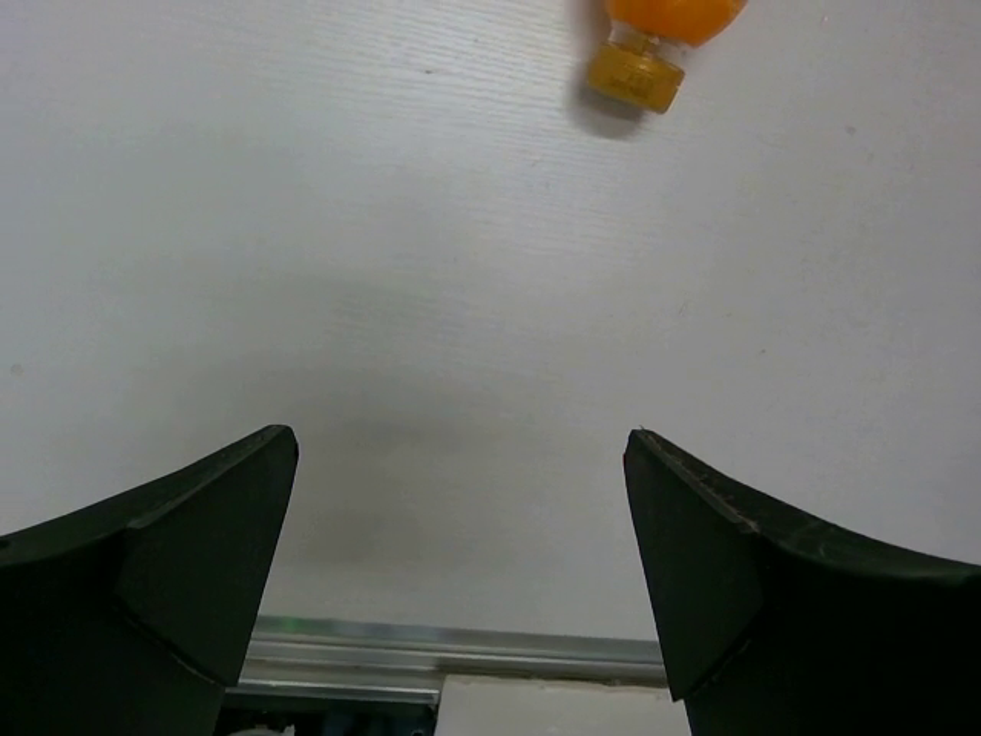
> How far is it from the fingertips to the orange bottle? Round it.
7 inches
